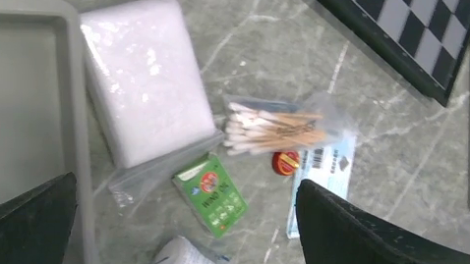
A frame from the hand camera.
**In the direction the gripper is pointing, how far off is the green box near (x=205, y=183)? Answer in centimetres. Roughly is fine. Format: JSON**
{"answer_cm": 7}

